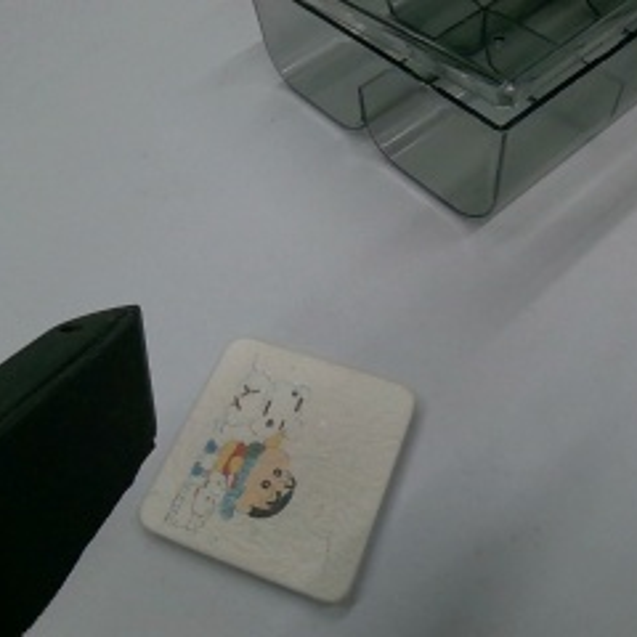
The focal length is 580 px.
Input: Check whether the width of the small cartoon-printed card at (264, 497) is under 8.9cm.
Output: yes
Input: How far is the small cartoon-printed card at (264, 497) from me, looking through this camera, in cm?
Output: 14.6cm
